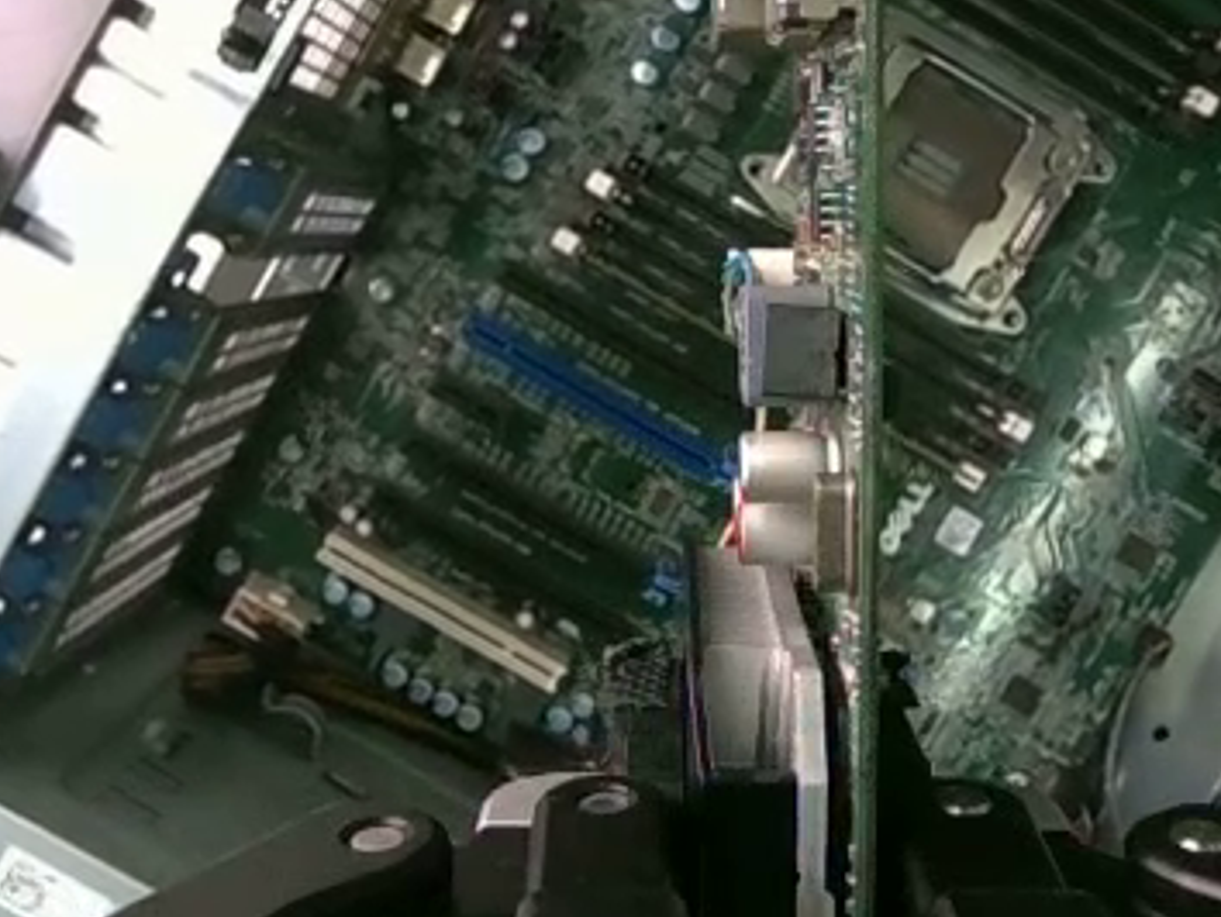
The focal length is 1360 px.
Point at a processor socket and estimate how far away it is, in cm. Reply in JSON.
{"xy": [984, 170], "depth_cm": 42.7}
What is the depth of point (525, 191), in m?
0.428
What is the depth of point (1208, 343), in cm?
43.4
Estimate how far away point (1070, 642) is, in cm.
43.8
